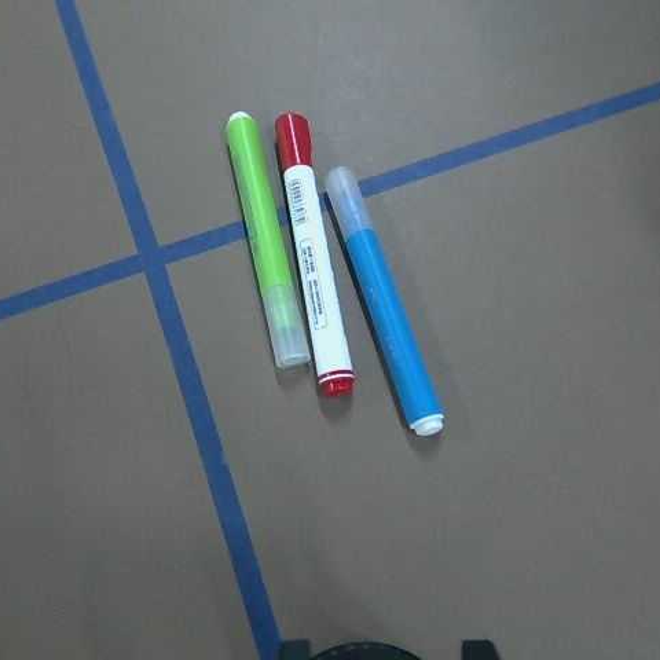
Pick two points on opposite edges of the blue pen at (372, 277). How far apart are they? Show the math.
True size ~ 13.4 cm
Endpoints: (332, 171), (431, 433)
Apparent size = sqrt((431 - 332)**2 + (433 - 171)**2) = 280 px
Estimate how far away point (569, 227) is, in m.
0.31
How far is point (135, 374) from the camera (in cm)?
28.6
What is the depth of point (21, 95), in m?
0.34
